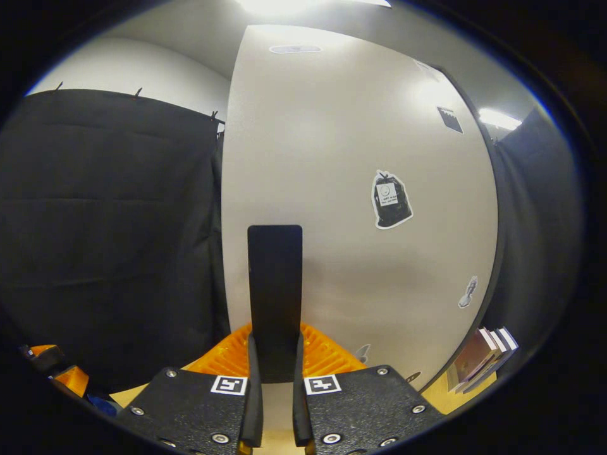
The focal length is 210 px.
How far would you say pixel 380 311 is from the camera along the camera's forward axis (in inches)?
6.12

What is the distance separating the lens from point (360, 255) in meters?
0.16

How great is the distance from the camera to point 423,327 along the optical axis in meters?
0.15

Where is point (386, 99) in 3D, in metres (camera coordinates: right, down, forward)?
(0.087, -0.142, 0.149)

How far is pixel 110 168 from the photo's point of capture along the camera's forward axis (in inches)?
11.29

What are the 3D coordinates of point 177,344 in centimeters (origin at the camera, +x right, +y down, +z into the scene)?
(-31.0, 34.4, 36.1)

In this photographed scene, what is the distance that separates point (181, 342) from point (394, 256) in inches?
20.89

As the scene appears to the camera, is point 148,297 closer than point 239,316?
No

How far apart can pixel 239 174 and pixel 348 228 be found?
0.10m

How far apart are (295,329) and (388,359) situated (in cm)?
14.4

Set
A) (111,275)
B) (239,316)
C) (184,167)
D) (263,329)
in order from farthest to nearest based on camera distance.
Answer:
(184,167), (111,275), (239,316), (263,329)

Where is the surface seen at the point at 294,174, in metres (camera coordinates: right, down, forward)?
(-0.006, -0.047, 0.155)

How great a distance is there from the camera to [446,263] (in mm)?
146

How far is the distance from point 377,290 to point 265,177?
13.9 centimetres

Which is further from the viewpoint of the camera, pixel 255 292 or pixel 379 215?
pixel 379 215

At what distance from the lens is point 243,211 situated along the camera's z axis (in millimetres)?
150

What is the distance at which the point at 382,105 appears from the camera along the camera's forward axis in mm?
150

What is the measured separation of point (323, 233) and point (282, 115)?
0.400 ft

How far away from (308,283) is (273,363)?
0.08m

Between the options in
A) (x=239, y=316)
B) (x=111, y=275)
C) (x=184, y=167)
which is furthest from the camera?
(x=184, y=167)

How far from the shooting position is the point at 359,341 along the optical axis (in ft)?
0.54

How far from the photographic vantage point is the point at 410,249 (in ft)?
0.50

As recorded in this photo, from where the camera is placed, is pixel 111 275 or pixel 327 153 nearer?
pixel 327 153
